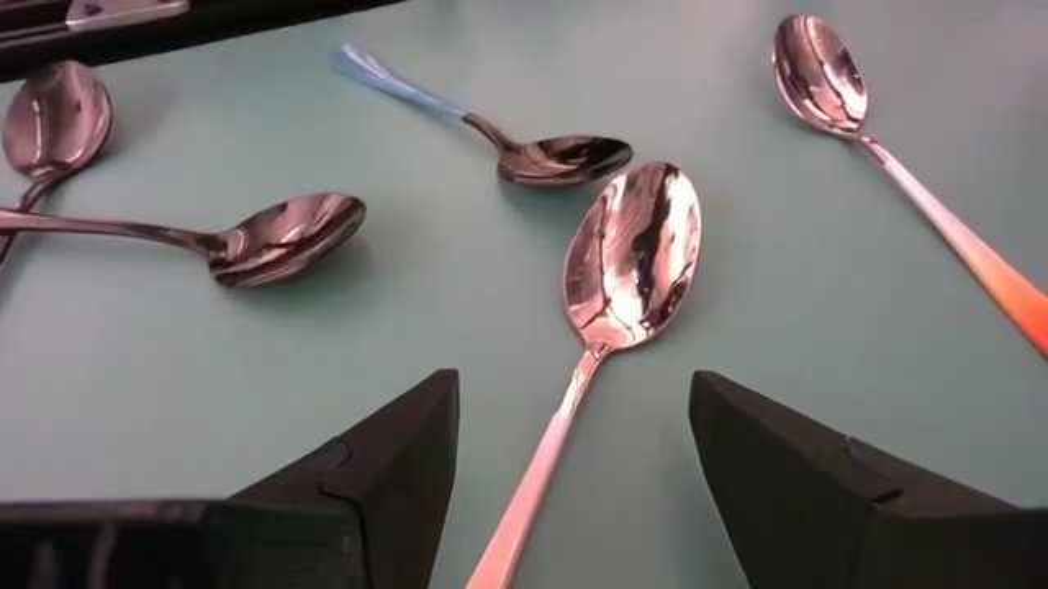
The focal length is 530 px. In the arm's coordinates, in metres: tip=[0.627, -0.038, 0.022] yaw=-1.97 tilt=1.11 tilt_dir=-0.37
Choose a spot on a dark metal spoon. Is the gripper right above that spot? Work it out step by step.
Dark metal spoon: at (59, 112)
Going straight down, the gripper lands at: (577, 422)
Offset right in the picture ≈ -0.180 m
Offset up in the picture ≈ 0.117 m
Picture right, in the arm's axes = (cos(yaw), sin(yaw)) = (cos(-1.97), sin(-1.97)) = (-0.389, -0.921)
Picture up, in the arm's axes = (-sin(yaw), cos(yaw)) = (0.921, -0.389)
Move = offset right × picture right + offset up × picture up = -0.180 × (-0.389, -0.921) + 0.117 × (0.921, -0.389) = (0.178, 0.120) m
Target = tip + move = (0.627, -0.038) + (0.178, 0.120) = (0.805, 0.082) m
Distance to move = √(0.178² + 0.120²) = 0.215 m
Lined up (within 0.02 m)? 0.215 ≥ 0.02, so no
